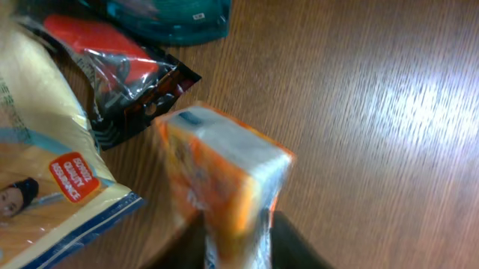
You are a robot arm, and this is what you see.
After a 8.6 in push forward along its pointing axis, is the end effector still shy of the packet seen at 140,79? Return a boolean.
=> false
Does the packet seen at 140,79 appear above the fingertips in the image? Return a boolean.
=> true
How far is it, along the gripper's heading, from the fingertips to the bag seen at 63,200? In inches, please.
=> 1.0 in
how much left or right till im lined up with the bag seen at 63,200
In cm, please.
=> 8.9 cm left
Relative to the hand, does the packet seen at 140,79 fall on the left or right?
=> left
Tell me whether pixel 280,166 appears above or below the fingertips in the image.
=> above
